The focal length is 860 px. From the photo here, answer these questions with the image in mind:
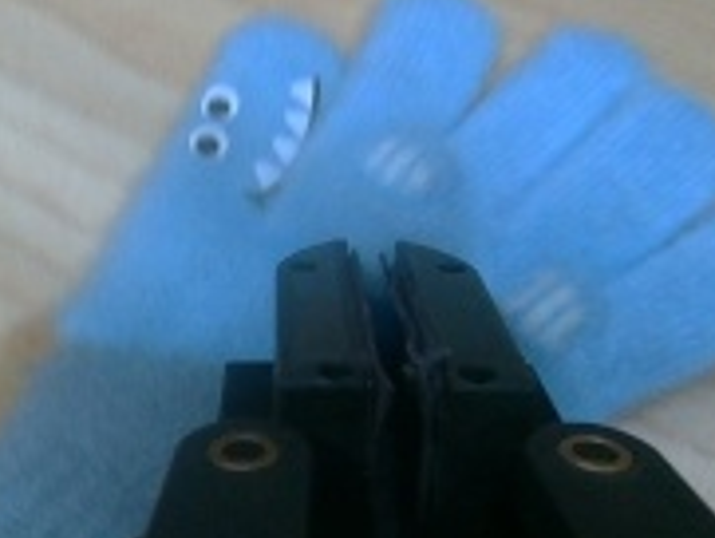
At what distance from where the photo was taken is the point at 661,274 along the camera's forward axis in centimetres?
11.1

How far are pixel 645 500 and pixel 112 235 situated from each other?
3.20 inches

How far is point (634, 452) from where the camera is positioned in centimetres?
7.3

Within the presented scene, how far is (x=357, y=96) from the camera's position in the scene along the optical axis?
0.403 feet

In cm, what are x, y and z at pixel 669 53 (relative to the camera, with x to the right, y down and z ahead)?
(5.2, -3.6, 15.0)

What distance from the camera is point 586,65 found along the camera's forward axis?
0.476 ft

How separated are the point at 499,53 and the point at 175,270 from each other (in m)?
0.072

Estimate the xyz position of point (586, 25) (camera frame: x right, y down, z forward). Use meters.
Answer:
(0.038, -0.041, 0.150)

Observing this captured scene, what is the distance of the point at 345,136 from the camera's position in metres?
0.118

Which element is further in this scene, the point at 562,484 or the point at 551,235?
the point at 551,235

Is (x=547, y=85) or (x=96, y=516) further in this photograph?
(x=547, y=85)

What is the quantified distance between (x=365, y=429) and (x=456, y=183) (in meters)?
0.049

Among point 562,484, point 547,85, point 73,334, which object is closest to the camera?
point 562,484

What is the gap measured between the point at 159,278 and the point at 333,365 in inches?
1.29

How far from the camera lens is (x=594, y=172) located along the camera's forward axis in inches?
4.72

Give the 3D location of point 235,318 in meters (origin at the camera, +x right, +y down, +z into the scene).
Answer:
(-0.014, 0.006, 0.099)

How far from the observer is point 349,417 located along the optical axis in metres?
0.076

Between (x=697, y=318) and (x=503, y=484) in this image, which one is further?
(x=697, y=318)

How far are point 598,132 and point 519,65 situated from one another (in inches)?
0.92

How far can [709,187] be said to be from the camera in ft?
0.424

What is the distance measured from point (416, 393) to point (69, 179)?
70 millimetres

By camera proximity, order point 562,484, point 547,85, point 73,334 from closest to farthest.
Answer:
1. point 562,484
2. point 73,334
3. point 547,85

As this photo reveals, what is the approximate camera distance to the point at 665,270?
0.365 ft
